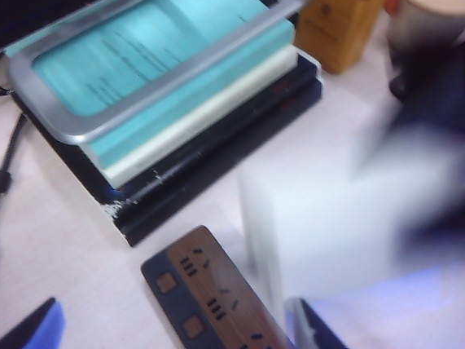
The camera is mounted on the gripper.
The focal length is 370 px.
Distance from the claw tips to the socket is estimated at 9.0 inches.
